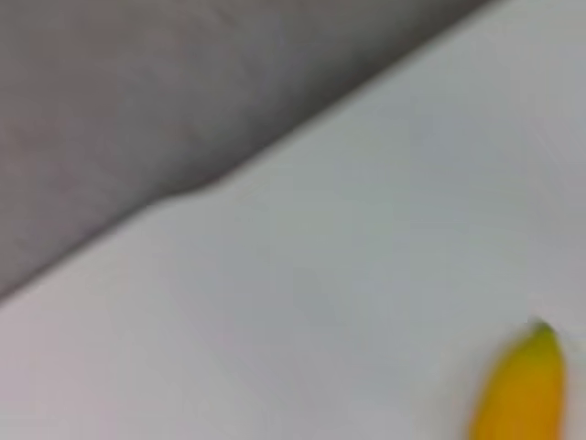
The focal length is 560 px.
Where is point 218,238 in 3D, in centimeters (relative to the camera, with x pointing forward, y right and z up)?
(40.6, -5.0, -1.2)

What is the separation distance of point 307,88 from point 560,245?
0.744 ft

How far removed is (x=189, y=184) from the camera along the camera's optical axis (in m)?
0.449

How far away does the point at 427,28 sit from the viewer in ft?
1.540

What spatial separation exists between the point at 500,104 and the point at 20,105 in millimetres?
327

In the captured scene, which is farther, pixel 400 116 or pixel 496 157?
pixel 400 116

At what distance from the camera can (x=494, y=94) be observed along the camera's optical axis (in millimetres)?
410

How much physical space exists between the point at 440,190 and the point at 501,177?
3.7 cm

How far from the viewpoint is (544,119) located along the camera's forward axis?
378 millimetres

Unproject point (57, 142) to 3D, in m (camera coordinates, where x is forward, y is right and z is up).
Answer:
(0.388, -0.158, 0.055)

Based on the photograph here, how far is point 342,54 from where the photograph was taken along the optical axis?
0.445 meters

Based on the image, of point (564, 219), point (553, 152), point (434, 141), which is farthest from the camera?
point (434, 141)

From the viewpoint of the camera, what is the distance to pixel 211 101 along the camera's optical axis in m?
0.418

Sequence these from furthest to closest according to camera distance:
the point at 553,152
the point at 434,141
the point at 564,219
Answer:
the point at 434,141 > the point at 553,152 > the point at 564,219

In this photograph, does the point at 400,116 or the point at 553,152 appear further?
the point at 400,116

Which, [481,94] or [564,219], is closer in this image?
[564,219]

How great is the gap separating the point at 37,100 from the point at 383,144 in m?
0.240

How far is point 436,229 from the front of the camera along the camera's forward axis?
1.135 ft

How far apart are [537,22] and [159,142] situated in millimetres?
314

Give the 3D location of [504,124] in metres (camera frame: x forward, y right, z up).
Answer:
(0.387, 0.149, 0.068)

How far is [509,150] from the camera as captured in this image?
36.9cm

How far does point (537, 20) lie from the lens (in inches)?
17.80

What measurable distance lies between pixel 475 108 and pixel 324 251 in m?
0.157
